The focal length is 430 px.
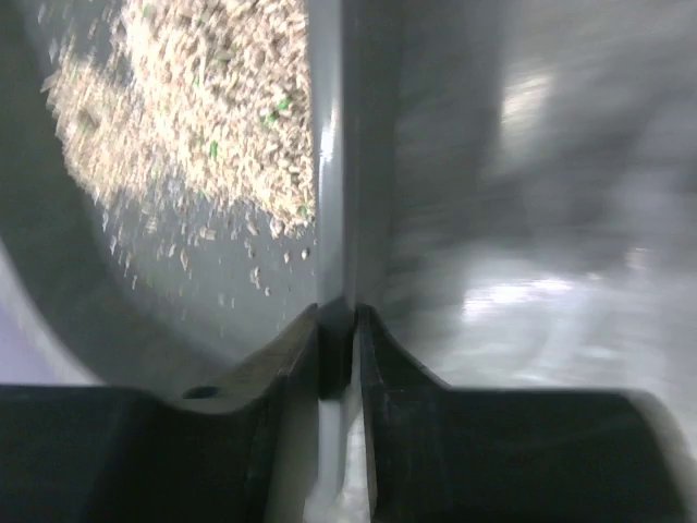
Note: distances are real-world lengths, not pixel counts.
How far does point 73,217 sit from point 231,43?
8.20 inches

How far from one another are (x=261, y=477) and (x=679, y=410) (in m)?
0.144

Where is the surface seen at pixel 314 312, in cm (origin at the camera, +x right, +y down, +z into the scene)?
(-1.3, 1.6, 13.0)

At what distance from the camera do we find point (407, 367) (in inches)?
3.46

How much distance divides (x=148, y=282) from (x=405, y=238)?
21.3 cm

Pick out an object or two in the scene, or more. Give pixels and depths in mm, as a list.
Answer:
- litter [208,98]: 187 mm

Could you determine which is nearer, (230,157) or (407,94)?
(407,94)

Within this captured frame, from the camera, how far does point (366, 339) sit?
0.345 ft

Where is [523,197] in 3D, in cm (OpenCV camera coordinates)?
(5.4, -2.0, 13.7)

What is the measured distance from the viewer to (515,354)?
6.48 inches

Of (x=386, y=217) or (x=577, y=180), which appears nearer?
(x=577, y=180)

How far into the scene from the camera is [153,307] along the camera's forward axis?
0.989 ft

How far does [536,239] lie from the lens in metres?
0.141

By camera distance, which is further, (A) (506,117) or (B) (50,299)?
(B) (50,299)

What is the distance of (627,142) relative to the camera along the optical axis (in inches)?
4.52

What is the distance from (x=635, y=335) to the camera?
13.6 centimetres

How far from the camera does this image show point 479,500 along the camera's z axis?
0.029 m

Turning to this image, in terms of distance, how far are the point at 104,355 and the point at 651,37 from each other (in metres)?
0.325
